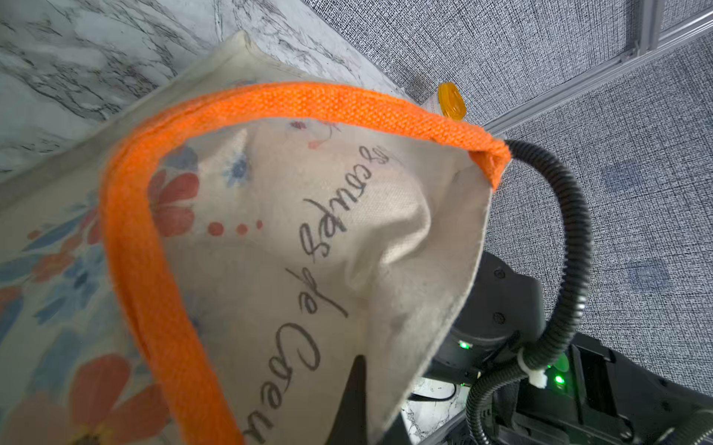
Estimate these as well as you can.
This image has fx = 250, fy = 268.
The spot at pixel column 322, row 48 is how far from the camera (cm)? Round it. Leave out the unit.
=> 45
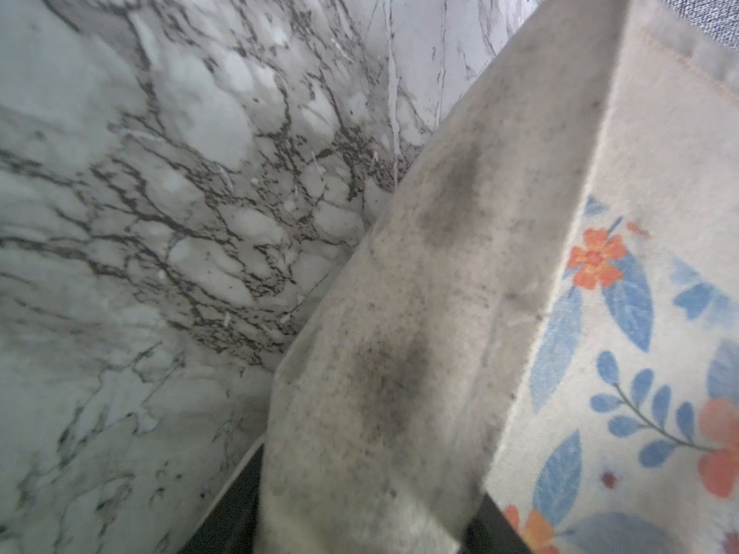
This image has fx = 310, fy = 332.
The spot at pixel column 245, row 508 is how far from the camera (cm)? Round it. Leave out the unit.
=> 7
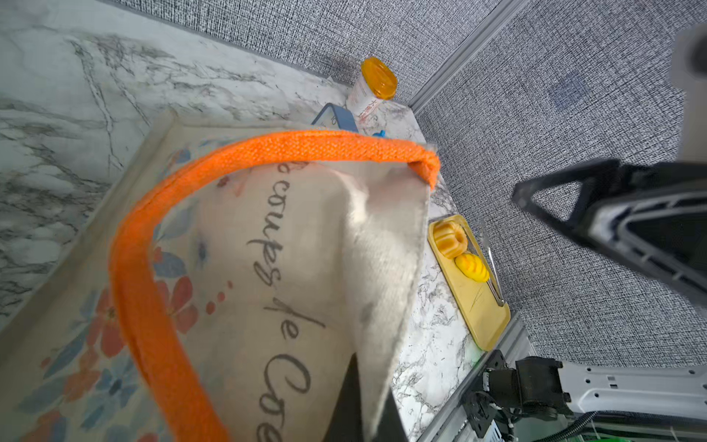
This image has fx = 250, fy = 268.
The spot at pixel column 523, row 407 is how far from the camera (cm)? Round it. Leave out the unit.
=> 41
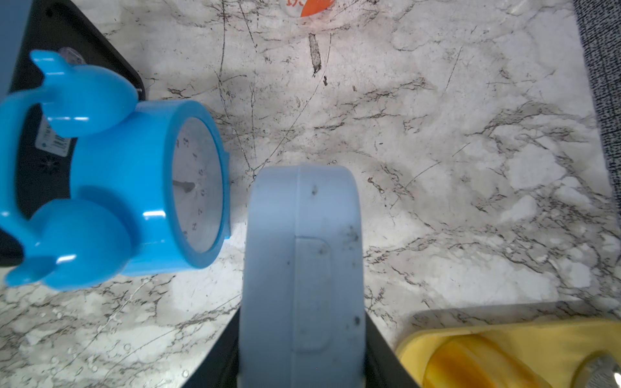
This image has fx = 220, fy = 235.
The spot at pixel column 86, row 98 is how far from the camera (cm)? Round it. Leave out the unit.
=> 9
